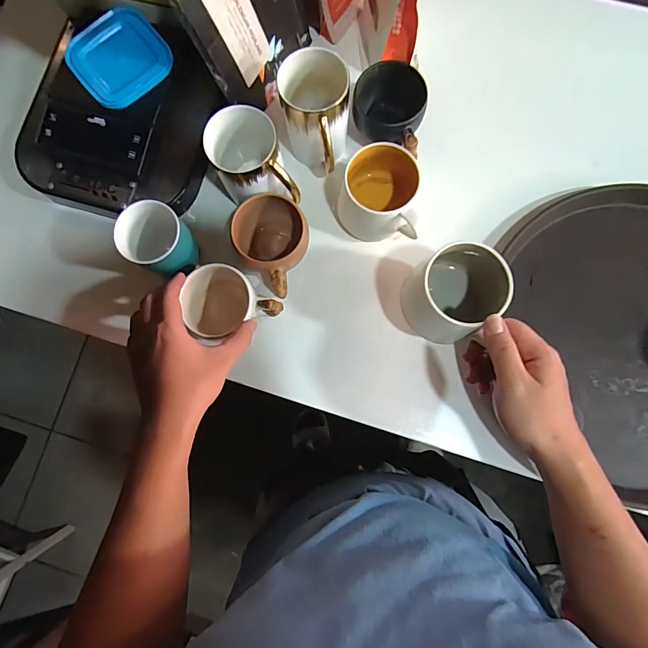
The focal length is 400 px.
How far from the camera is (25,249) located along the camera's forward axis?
1.634ft

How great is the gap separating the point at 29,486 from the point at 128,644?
142.6cm

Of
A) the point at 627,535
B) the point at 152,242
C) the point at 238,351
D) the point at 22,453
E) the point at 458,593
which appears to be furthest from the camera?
the point at 22,453

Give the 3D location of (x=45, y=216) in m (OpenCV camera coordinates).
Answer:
(-0.350, -0.135, 0.499)

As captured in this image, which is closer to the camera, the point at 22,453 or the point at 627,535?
the point at 627,535

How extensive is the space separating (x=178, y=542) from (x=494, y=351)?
30.9 centimetres

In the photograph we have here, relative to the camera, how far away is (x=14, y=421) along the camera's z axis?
56.08 inches

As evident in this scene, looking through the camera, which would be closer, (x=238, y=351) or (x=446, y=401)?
(x=238, y=351)

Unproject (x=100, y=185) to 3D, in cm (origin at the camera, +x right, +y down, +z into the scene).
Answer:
(-25.7, -15.9, 45.7)

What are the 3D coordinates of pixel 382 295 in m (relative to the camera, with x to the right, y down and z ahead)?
(0.068, -0.033, 0.460)

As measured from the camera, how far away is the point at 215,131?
39.8 centimetres

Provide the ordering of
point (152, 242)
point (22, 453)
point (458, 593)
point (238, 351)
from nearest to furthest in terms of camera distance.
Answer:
point (458, 593) → point (238, 351) → point (152, 242) → point (22, 453)

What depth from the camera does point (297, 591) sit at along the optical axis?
0.253m

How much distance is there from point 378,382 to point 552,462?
7.69 inches

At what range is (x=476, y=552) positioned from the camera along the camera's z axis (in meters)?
0.303

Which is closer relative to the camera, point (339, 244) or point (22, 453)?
point (339, 244)

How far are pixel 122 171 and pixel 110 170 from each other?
0.55 inches

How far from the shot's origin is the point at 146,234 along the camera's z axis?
1.419 feet

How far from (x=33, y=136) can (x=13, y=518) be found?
1417 millimetres

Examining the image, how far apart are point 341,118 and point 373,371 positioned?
0.909 feet

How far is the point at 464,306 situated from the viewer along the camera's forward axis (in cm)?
41.3

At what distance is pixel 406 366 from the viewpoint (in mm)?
458

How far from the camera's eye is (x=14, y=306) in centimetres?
48.3
